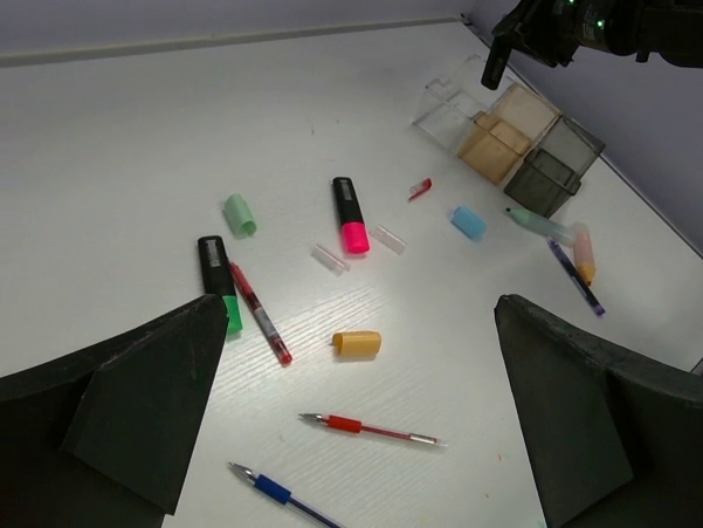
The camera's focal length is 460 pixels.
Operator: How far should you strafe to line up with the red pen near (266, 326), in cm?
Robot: left by 9.6 centimetres
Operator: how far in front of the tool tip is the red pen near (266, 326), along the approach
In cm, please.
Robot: 13.2 centimetres
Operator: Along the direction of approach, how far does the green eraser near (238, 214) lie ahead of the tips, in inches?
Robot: 9.5 inches
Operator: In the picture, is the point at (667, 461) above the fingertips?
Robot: no
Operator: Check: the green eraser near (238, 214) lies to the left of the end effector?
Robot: yes
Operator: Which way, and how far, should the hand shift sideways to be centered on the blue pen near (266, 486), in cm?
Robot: left by 8.0 centimetres
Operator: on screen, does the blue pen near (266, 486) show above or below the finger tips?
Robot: below
